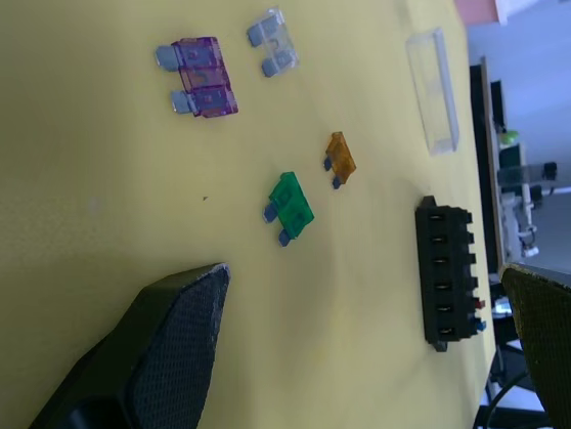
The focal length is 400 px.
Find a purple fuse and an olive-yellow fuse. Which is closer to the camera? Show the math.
Purple fuse: pixel (200, 77), depth ≈ 9.7 cm
Olive-yellow fuse: pixel (340, 156), depth ≈ 16.8 cm
Depths: 9.7 < 16.8
Closer to the camera: purple fuse
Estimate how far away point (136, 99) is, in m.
0.085
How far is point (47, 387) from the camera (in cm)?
6.4
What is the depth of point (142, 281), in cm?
8.2
